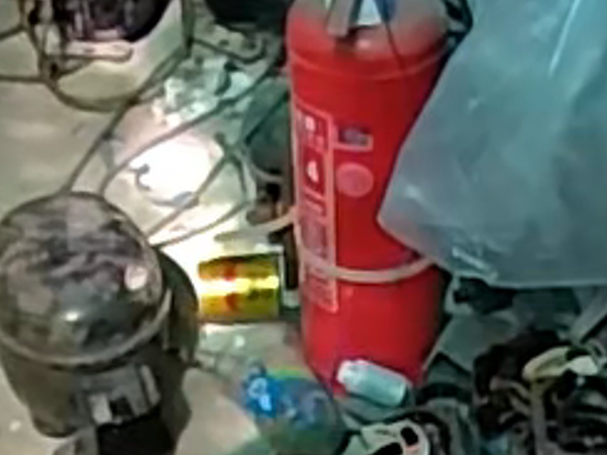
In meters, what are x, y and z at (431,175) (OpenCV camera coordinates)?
(0.066, -0.027, 0.731)

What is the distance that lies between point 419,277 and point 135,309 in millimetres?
237

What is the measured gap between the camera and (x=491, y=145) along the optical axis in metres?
0.706

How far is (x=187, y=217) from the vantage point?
1.458m

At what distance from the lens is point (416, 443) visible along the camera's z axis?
103.8cm

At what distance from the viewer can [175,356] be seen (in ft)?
3.946

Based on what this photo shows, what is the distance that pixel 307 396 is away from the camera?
119.0cm

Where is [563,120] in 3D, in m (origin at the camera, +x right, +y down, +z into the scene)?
(0.131, -0.054, 0.710)

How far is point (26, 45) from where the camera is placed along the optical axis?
5.659ft

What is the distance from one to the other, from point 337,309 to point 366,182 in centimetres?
15.2

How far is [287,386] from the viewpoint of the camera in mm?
1196

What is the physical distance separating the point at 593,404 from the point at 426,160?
37.0cm

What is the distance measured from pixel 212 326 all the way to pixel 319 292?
137 mm

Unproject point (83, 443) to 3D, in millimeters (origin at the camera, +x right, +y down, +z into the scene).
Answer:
(-181, 178, 1188)

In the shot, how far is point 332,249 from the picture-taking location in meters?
1.177

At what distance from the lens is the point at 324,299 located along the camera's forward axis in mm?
1238

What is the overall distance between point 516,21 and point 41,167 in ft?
3.098
